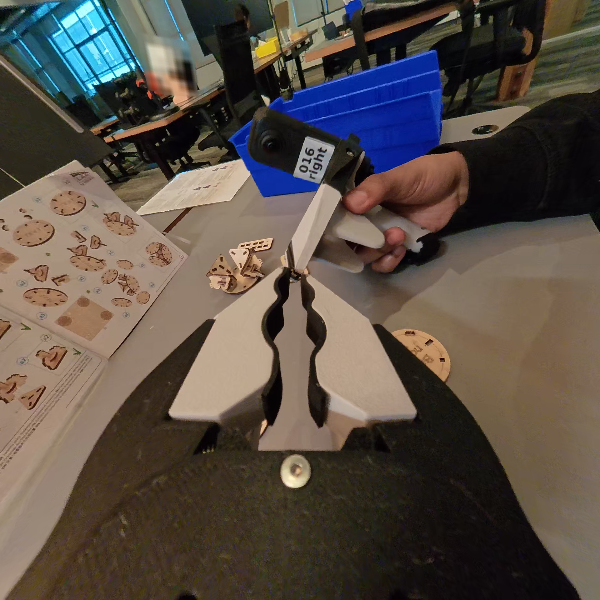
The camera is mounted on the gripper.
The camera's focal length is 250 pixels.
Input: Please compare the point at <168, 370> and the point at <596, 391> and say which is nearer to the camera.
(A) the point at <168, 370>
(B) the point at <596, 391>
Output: (A)
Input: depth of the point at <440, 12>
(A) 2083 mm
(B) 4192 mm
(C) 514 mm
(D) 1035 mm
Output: (D)
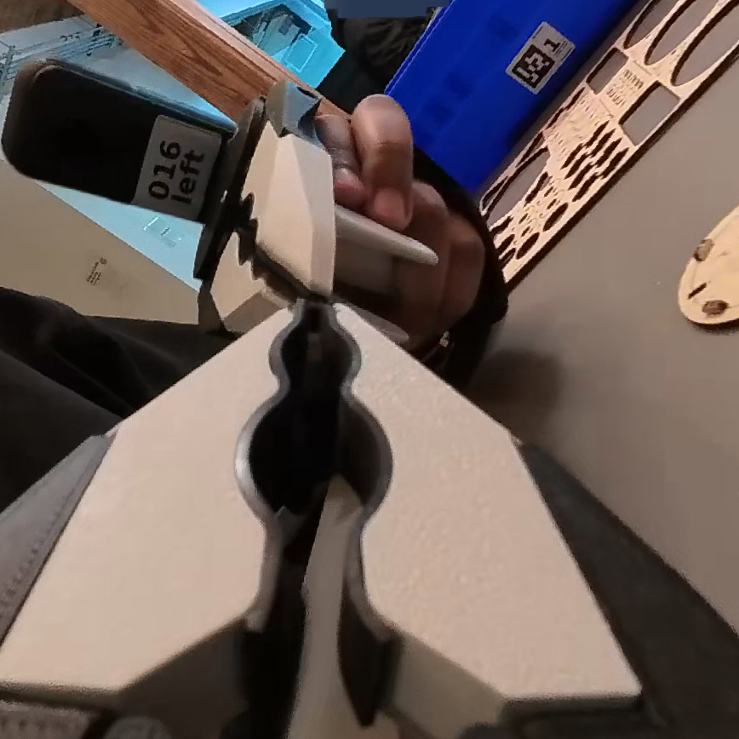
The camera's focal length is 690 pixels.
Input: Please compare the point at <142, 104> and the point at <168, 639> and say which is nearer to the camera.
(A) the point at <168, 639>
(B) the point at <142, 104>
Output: (A)
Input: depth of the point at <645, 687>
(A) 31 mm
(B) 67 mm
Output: (B)
